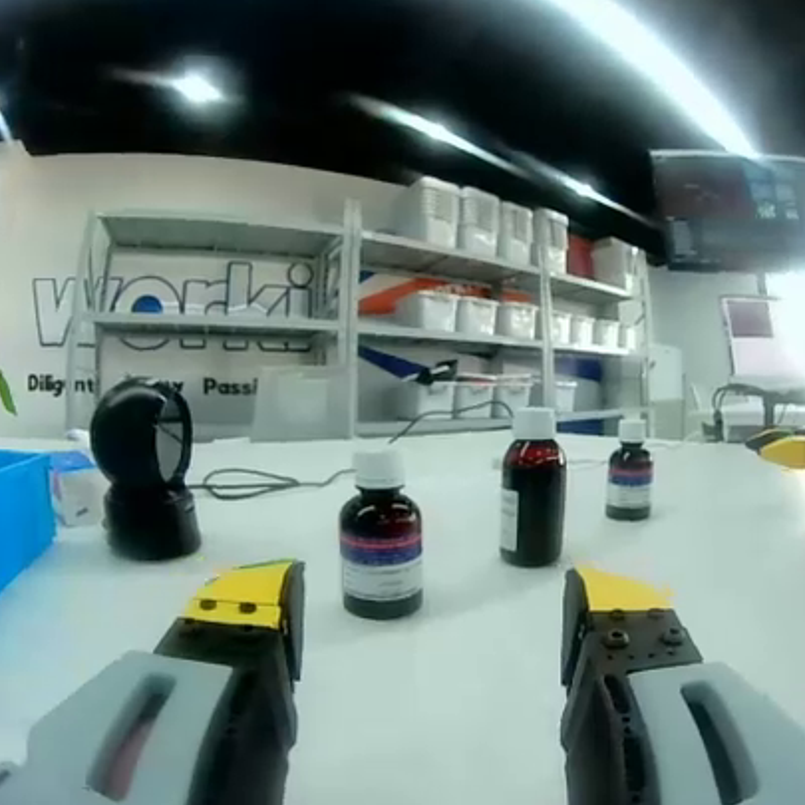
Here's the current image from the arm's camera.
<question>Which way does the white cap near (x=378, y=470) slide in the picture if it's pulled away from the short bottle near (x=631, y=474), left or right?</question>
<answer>left</answer>
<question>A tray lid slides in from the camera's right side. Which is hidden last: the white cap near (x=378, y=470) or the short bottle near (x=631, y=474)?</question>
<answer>the white cap</answer>
